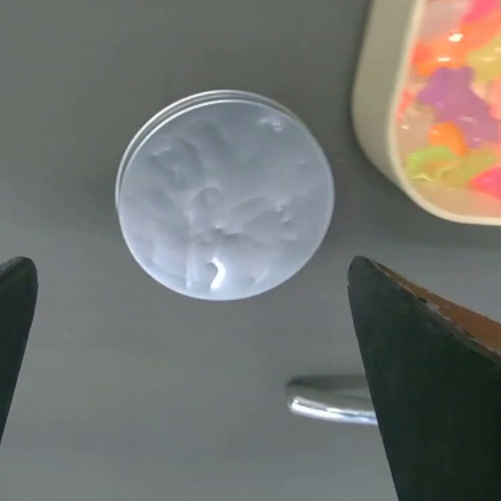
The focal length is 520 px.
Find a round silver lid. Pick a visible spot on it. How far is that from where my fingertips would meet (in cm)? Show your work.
Where the fingertips would meet: pixel (190, 274), depth ≈ 14.9 cm
Round silver lid: pixel (225, 184), depth ≈ 20.3 cm
Forward = object depth − fingertip depth = 20.3 − 14.9 = 5.4 cm
Right of the fingertips ≈ 1.2 cm
Down from the fingertips ≈ -2.7 cm
Total distance = √(forward² + right² + down²) = √(5.4² + 1.2² + (-2.7)²) = 6.2 cm
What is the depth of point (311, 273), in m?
0.23
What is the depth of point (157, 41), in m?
0.19
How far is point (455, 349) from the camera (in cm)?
9.0
